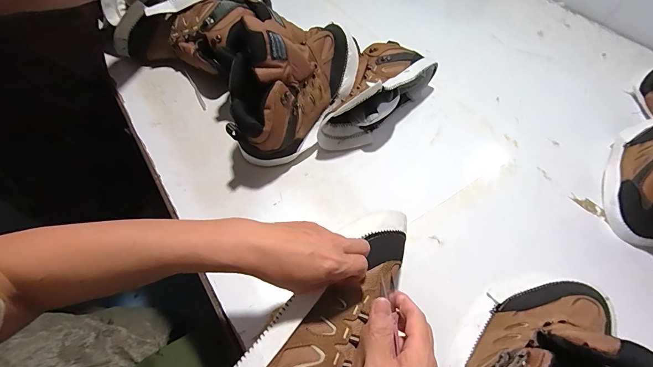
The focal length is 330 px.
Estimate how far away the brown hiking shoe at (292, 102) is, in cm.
53.1
